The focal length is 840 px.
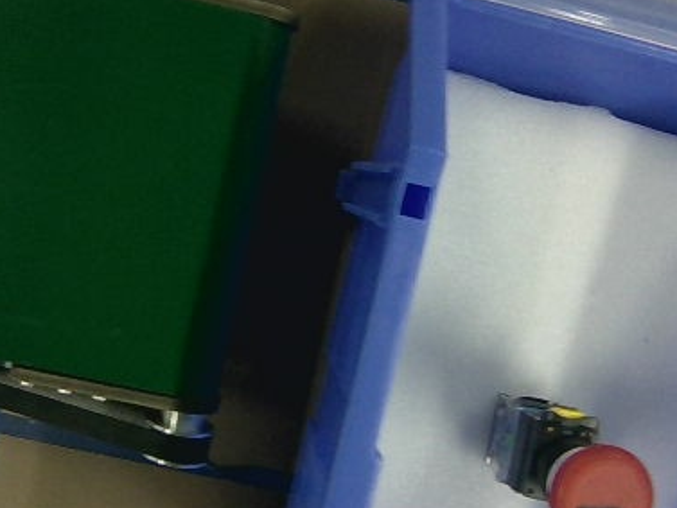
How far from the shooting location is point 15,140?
11.94 inches

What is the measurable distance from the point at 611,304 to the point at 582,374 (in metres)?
0.03

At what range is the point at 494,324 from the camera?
1.244 ft

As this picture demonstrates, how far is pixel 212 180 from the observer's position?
1.031ft

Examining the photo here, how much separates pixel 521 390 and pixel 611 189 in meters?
0.10

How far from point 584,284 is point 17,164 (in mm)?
247

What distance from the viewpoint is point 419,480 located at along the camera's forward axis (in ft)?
1.25

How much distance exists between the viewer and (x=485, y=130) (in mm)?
368

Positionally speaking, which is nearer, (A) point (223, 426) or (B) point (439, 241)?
(B) point (439, 241)

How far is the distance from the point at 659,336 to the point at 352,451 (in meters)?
0.19

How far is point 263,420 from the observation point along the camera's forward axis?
0.40 m

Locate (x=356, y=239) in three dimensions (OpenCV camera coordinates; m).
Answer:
(0.008, -0.007, 0.382)

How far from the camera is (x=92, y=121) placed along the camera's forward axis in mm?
306

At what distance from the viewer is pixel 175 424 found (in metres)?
0.33

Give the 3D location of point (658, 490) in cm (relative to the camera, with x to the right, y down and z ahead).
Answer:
(14.5, 10.8, 40.0)

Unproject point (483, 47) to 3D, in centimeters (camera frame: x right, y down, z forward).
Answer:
(5.9, -8.5, 34.8)

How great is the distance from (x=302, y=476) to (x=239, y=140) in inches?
6.07

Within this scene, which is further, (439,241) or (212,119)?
(439,241)

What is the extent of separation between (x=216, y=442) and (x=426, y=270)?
0.13m

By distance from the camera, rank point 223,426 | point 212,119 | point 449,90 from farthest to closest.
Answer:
point 223,426
point 449,90
point 212,119

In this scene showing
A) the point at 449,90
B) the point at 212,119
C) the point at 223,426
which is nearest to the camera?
the point at 212,119

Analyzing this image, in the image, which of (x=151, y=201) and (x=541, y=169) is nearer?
(x=151, y=201)

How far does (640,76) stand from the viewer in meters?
0.35
